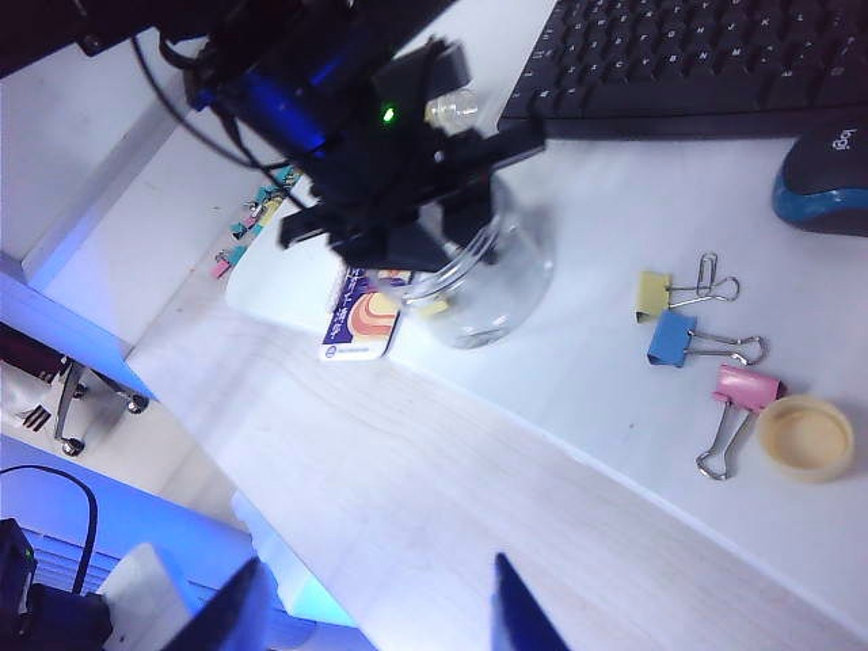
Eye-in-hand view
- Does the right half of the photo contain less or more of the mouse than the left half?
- More
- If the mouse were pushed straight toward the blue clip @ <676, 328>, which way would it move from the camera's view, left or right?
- Left
